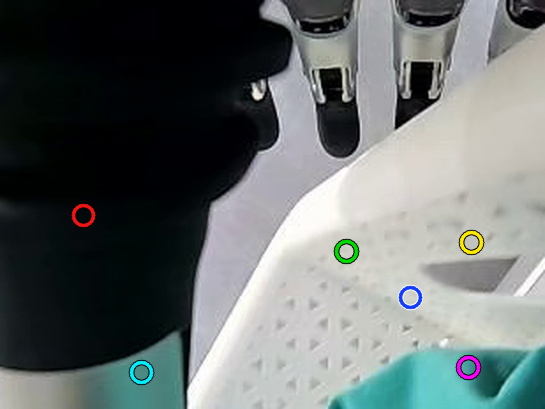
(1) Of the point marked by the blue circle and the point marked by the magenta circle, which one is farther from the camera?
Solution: the point marked by the blue circle
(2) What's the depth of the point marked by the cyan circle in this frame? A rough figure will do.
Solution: 69 millimeters
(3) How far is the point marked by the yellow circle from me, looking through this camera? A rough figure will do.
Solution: 106 millimeters
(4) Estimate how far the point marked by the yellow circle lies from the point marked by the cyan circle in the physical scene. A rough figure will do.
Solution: 67 millimeters
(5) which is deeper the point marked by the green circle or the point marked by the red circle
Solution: the point marked by the green circle
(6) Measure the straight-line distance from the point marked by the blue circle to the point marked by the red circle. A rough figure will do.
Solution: 141 millimeters
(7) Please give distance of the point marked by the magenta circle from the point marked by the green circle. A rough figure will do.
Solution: 52 millimeters
